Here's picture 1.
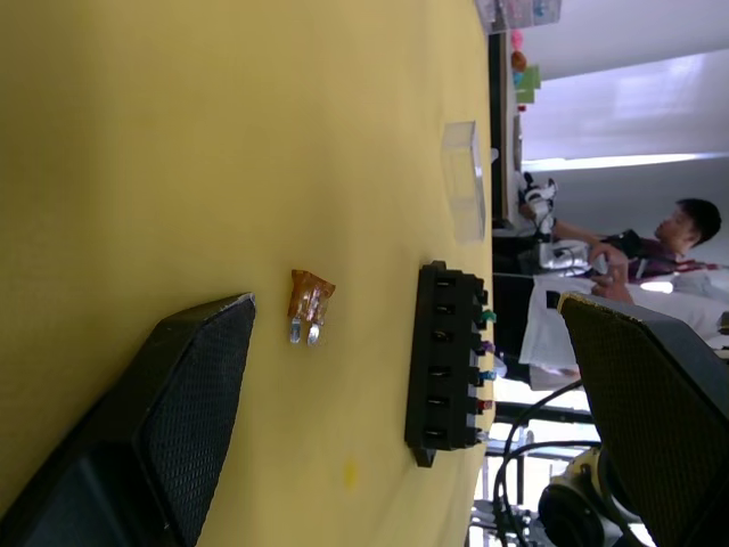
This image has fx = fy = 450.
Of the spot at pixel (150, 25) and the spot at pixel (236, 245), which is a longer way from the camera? Of the spot at pixel (150, 25) and the spot at pixel (236, 245), the more remote from the camera is the spot at pixel (236, 245).
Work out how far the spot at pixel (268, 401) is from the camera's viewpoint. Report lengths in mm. Relative to the camera, the spot at pixel (268, 401) sits at a depth of 108 mm.
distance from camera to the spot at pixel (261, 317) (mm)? Measured from the camera, the spot at pixel (261, 317) is 107 mm away.
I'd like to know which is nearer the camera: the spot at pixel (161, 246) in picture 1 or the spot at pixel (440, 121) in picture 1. Between the spot at pixel (161, 246) in picture 1 and the spot at pixel (440, 121) in picture 1, the one more in the foreground is the spot at pixel (161, 246) in picture 1.
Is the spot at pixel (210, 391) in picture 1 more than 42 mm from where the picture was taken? Yes.
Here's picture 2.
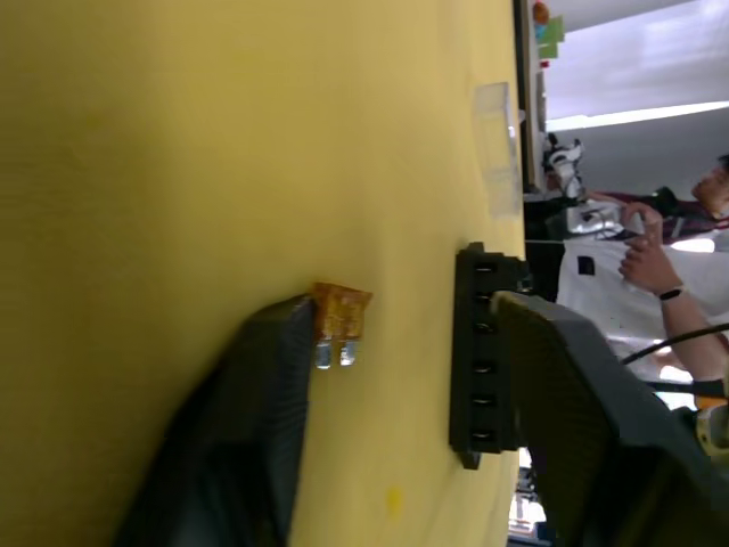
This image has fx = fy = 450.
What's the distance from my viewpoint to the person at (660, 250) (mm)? The image puts the person at (660, 250) at a depth of 939 mm.
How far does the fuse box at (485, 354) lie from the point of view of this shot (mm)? Looking through the camera, the fuse box at (485, 354) is about 201 mm away.
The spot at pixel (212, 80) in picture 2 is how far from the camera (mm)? The image puts the spot at pixel (212, 80) in picture 2 at a depth of 72 mm.
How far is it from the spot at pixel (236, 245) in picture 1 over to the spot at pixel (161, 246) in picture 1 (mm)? The direct distance between the spot at pixel (236, 245) in picture 1 and the spot at pixel (161, 246) in picture 1 works out to 21 mm.
